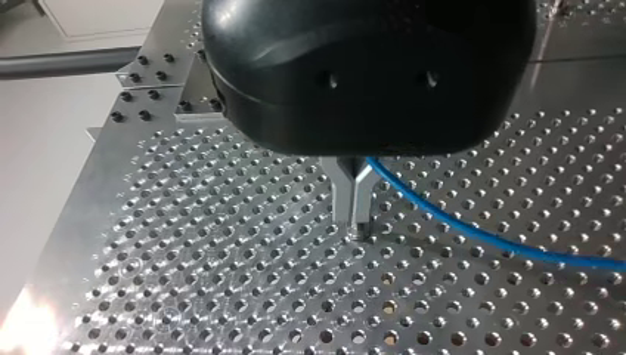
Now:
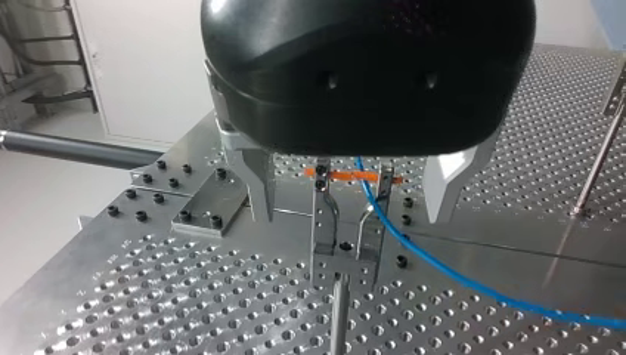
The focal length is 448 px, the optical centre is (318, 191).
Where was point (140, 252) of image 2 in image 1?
[157, 148]
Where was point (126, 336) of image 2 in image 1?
[173, 220]
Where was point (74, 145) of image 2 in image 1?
[49, 60]
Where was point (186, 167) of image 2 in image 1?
[168, 57]
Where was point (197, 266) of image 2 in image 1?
[212, 149]
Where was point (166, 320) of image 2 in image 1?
[202, 199]
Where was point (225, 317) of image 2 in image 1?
[251, 186]
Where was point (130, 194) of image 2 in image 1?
[126, 97]
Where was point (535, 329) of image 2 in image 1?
[522, 133]
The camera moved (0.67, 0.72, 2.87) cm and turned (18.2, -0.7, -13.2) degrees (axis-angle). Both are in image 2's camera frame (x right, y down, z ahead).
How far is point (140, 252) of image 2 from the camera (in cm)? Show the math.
Match in image 1: (157, 148)
Lens distortion: small
With the camera's turn undone = (157, 148) rotated by (-18.2, 0.7, 13.2) degrees = (160, 255)
Shift in x = 160 - 140 = 20 px
Pixels from centre = 160 - 318 = -158 px
Depth = (focal length * move right - pixels from centre * move ahead) / shift = (448 * 0.67 - (-158) * 2.87) / 20 = (300.16 - (-453.46)) / 20 = 753.62 / 20 = 37.7 cm
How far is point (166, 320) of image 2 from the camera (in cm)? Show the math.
Match in image 1: (202, 199)
Lens distortion: small
With the camera's turn undone = (202, 199) rotated by (-18.2, 0.7, 13.2) degrees = (187, 317)
Shift in x = 187 - 166 = 21 px
Pixels from centre = 187 - 318 = -131 px
Depth = (focal length * move right - pixels from centre * move ahead) / shift = (448 * 0.67 - (-131) * 2.87) / 21 = (300.16 - (-375.97)) / 21 = 676.13 / 21 = 32.2 cm
